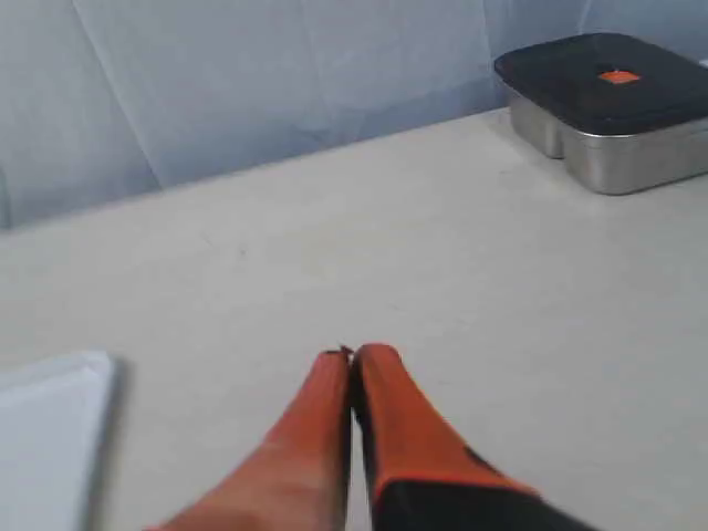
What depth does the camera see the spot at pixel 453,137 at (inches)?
Approx. 24.1 in
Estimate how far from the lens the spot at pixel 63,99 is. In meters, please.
Approx. 0.643 m
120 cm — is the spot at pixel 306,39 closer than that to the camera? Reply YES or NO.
YES
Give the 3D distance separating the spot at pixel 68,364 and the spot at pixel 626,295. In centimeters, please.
Approx. 41.5 cm
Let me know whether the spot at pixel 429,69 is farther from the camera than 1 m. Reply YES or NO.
NO
